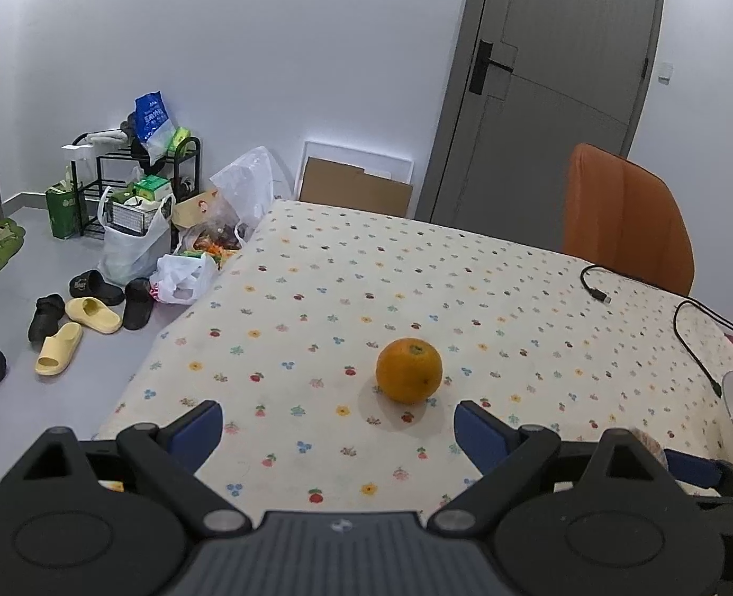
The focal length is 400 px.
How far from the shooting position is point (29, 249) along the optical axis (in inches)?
56.90

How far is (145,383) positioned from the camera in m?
0.193

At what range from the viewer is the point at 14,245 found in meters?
1.394

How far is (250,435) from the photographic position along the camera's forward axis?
18.5cm

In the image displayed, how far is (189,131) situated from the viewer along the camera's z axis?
4.766 feet

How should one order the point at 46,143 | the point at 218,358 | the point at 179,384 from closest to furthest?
1. the point at 179,384
2. the point at 218,358
3. the point at 46,143

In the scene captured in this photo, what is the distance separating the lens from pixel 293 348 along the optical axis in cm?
24.5

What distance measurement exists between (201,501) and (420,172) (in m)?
1.673

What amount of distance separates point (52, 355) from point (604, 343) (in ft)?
4.516

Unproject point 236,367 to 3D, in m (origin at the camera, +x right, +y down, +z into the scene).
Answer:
(-0.076, 0.041, 0.220)

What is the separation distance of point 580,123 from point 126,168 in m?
2.066

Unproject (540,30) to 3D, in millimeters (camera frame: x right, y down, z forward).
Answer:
(727, -1088, 1215)

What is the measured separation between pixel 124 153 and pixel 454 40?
1.502m

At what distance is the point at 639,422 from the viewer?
9.71 inches

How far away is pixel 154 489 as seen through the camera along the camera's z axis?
64 mm

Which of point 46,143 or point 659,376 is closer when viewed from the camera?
point 659,376

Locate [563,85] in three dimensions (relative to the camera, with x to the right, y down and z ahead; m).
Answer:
(0.843, -0.895, 1.330)

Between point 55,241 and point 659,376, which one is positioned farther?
point 55,241

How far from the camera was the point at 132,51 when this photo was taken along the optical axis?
1.302m

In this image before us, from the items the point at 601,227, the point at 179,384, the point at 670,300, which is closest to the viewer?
the point at 179,384

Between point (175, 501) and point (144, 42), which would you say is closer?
point (175, 501)

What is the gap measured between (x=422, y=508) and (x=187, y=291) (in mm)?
1336

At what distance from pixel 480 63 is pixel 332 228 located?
1361 mm
